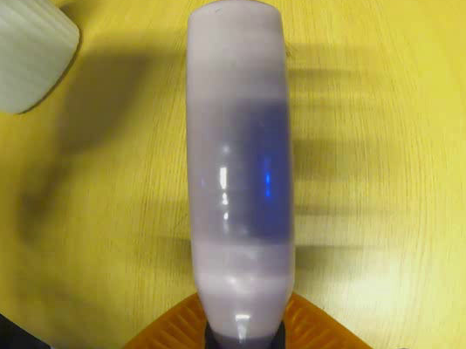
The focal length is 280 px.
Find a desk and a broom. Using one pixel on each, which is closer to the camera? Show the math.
Desk: pixel (428, 193), depth ≈ 18.6 cm
Broom: pixel (241, 158), depth ≈ 9.3 cm
Comparison: 9.3 < 18.6
Closer: broom
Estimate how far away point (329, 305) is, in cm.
19.2
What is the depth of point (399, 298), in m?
0.179
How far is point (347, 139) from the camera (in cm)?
20.6
